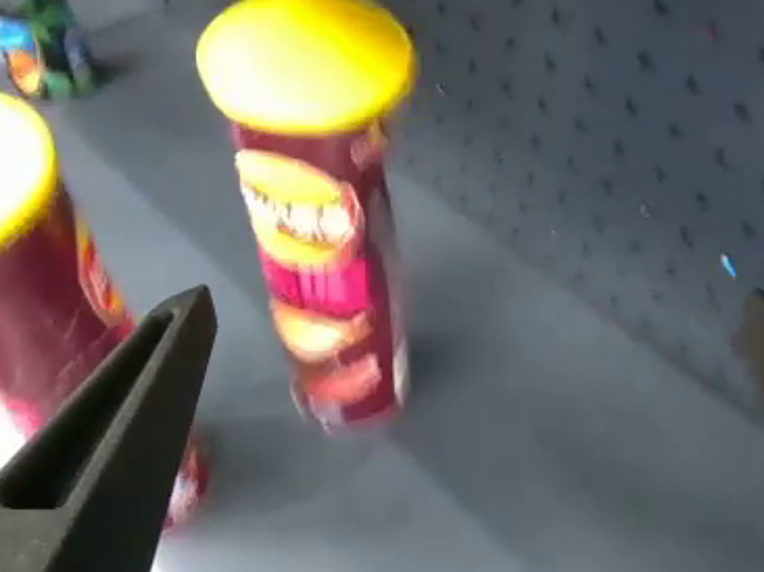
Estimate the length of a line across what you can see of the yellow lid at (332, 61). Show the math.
True size: about 7.1 cm
Edge pixels: (197, 61), (414, 61)
Size in the image = 414 - 197 = 217 px
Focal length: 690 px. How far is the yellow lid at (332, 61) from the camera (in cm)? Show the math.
Distance = focal length * true size / size in the image = 690 * 7.1 / 217 = 22.6 cm
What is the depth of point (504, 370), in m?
0.398
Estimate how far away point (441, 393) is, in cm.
38.8
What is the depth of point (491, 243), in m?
0.458
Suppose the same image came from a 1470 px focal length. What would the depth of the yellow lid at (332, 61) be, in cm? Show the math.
Distance = focal length * true size / size in the image = 1470 * 7.1 / 217 = 48.1 cm
